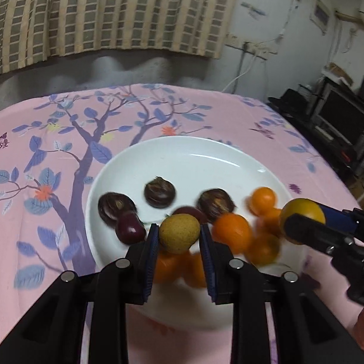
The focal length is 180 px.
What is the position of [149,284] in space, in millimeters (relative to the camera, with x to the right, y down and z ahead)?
(-15, 48, 75)

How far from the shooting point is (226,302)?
65mm

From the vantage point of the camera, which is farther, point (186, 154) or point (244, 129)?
point (244, 129)

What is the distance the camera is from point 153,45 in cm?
66.4

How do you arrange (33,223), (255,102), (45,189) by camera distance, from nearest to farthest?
1. (33,223)
2. (45,189)
3. (255,102)

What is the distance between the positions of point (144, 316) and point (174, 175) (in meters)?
0.177

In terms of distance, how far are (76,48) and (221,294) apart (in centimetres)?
81.2

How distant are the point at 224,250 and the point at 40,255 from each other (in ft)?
0.590

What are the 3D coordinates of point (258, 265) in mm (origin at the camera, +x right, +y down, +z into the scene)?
(79, 86, 162)

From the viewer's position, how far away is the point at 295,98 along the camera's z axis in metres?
0.911

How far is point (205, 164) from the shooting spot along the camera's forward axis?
27.0cm

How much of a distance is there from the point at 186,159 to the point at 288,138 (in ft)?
1.082

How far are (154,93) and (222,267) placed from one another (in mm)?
433

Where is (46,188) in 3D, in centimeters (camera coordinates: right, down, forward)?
(-17.7, 0.8, 19.0)

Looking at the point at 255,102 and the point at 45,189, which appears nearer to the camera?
the point at 45,189

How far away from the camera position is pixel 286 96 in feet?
3.127

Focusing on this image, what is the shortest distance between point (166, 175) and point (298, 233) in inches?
7.02

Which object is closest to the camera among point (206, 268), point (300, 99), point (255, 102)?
point (206, 268)

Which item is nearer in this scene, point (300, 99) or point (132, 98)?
point (132, 98)

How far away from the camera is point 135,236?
144 millimetres

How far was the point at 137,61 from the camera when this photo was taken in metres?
0.729

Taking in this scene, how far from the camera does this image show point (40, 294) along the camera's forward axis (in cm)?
10.7

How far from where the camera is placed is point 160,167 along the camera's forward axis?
0.247 m
